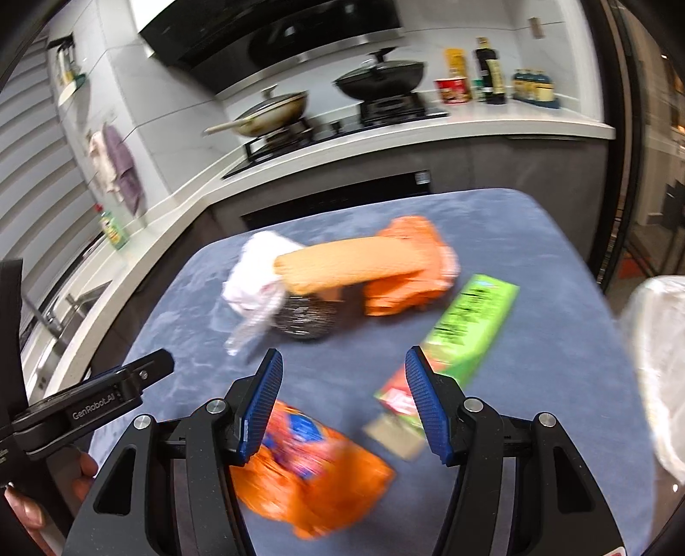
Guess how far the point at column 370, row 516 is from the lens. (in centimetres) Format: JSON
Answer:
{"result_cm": 12.6}
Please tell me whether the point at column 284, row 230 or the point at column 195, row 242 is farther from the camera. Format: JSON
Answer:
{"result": "point at column 195, row 242"}
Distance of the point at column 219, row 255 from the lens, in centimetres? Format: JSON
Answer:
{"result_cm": 49.0}
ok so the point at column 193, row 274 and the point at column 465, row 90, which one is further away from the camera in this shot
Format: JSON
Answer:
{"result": "point at column 465, row 90"}
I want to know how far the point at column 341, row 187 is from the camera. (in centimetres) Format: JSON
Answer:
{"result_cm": 71.5}
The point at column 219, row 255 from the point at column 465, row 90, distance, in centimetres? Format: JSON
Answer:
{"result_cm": 99.8}
